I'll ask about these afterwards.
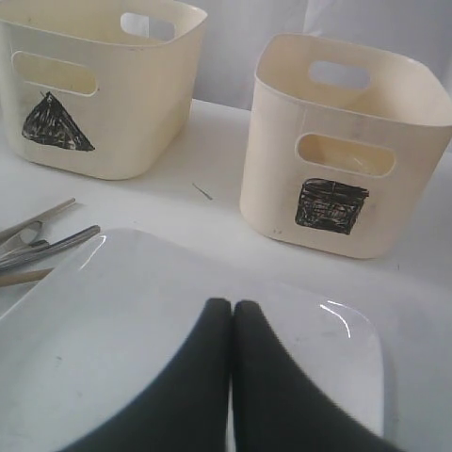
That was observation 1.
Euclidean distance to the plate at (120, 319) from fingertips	252 mm
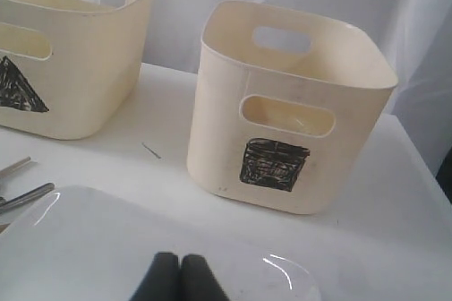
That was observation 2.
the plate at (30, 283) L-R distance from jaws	111 mm left
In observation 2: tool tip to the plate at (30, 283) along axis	185 mm
